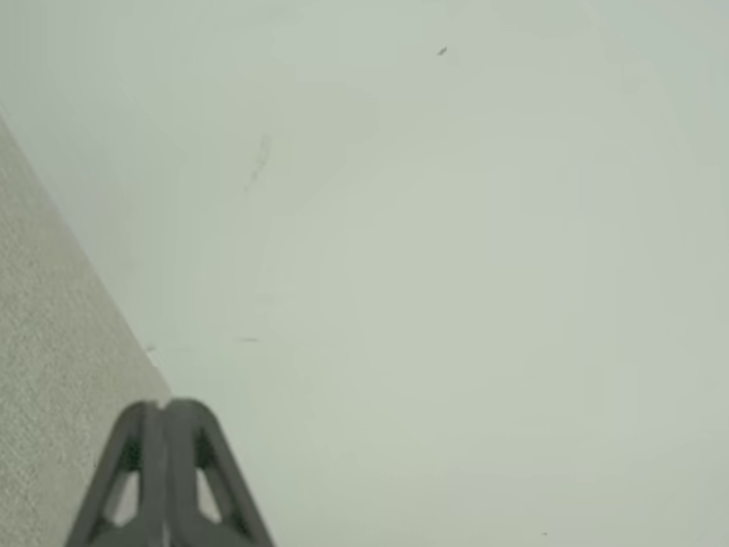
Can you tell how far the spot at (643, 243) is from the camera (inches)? 29.3 inches
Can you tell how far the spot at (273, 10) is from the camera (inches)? 23.3 inches
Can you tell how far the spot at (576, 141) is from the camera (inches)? 27.0 inches
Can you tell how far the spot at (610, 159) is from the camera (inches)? 27.6 inches
